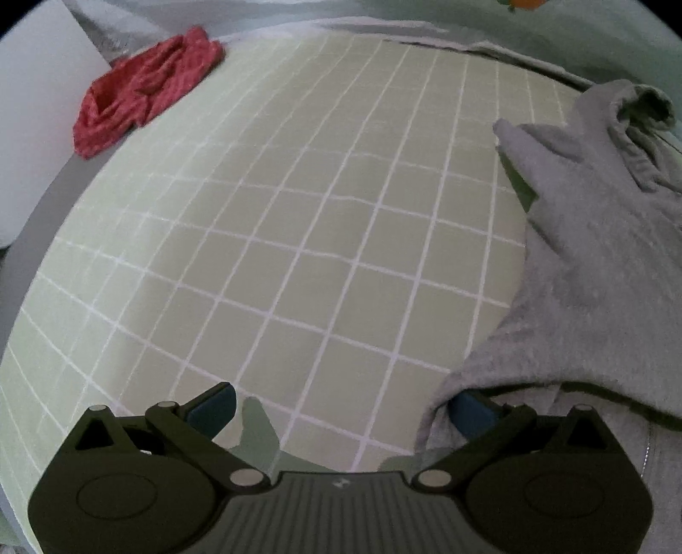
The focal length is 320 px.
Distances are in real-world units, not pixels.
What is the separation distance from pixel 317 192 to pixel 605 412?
239 millimetres

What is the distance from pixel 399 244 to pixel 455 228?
0.040 meters

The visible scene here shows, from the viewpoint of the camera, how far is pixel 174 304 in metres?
0.192

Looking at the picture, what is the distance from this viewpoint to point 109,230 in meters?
0.230

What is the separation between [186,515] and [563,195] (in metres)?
0.252

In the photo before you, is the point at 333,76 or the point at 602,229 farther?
the point at 333,76

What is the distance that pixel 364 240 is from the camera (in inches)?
7.79

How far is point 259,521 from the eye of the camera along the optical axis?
45 millimetres

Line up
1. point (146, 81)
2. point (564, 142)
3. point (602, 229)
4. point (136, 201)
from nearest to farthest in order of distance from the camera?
point (602, 229) < point (564, 142) < point (136, 201) < point (146, 81)

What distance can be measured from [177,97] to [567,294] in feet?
1.581

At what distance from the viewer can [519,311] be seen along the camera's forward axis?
16.0cm

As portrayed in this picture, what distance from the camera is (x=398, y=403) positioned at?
0.158 m

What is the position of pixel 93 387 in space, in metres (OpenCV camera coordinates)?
(-0.194, 0.060, 0.171)

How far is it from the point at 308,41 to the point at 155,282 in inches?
15.89

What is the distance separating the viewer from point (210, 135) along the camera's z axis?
26.4 cm

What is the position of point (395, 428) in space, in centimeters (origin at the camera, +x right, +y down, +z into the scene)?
(2.1, 6.2, 15.3)

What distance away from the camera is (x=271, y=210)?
0.215 meters

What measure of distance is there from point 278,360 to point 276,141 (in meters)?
0.192

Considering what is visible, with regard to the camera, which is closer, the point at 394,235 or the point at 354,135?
the point at 394,235

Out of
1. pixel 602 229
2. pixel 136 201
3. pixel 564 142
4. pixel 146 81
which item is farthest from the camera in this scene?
pixel 146 81

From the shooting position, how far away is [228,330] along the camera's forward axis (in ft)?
0.595

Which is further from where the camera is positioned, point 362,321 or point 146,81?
point 146,81

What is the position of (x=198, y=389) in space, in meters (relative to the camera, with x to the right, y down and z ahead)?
(-0.092, 0.049, 0.168)
